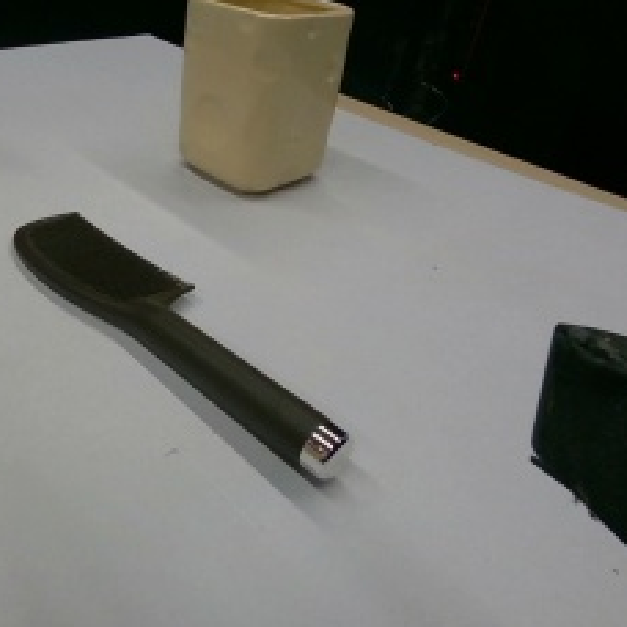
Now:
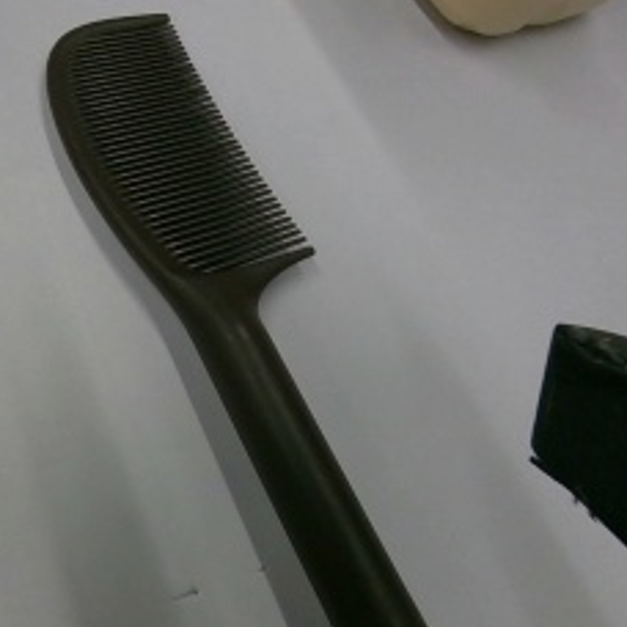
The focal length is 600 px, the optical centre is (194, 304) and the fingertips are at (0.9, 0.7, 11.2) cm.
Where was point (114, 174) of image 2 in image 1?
[65, 269]
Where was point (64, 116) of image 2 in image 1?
[29, 257]
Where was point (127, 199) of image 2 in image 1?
[76, 277]
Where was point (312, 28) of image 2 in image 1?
[162, 205]
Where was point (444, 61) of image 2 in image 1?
[243, 207]
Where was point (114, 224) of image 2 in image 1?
[74, 296]
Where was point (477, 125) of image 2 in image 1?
[272, 229]
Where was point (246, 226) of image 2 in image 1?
[150, 279]
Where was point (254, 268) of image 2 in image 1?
[162, 293]
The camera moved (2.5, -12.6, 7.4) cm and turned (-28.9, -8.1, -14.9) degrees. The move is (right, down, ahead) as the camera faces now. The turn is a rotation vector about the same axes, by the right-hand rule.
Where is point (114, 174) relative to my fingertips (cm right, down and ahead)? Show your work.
In image 1: (65, 269)
Lens distortion: small
Corrected for the turn = (65, 269) rotated by (28.9, 8.1, 14.9) degrees = (197, -95)
Disparity in y = -95 - 174 = -269 px
Pixels from centre = -95 - 304 = -399 px
Depth = (focal length × move down - pixels from centre × move ahead) / disparity = (600 × (-12.6) - (-399) × 7.4) / (-269) = (-7560 - (-2952.6)) / (-269) = -4607.4 / (-269) = 17.1 cm
Right of the camera = (x - centre x) × depth / focal length = (114 - 194) × 17.1 / 600 = -2.3 cm
Down from the camera = (y - centre y) × depth / focal length = (174 - 304) × 17.1 / 600 = -3.7 cm
From the fingertips = (right, down, depth) - fingertips = (-2.3, -3.7, 17.1) - (0.9, 0.7, 11.2) = (-3.2, -4.4, 5.9) cm
Would the fingertips close on that exact spot? no
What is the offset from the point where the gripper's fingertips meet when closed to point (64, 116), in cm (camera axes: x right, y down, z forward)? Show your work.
In image 1: (29, 257)
Lens distortion: small
Corrected for the turn = (29, 257) rotated by (28.9, 8.1, 14.9) degrees = (159, -122)
Disparity in y = -122 - 116 = -238 px
Pixels from centre = -122 - 304 = -426 px
Depth = (focal length × move down - pixels from centre × move ahead) / disparity = (600 × (-12.6) - (-426) × 7.4) / (-238) = (-7560 - (-3152.4)) / (-238) = -4407.6 / (-238) = 18.5 cm
Right of the camera = (x - centre x) × depth / focal length = (64 - 194) × 18.5 / 600 = -4.0 cm
Down from the camera = (y - centre y) × depth / focal length = (116 - 304) × 18.5 / 600 = -5.8 cm
From the fingertips = (right, down, depth) - fingertips = (-4.0, -5.8, 18.5) - (0.9, 0.7, 11.2) = (-4.9, -6.5, 7.3) cm
Would the fingertips close on that exact spot? no
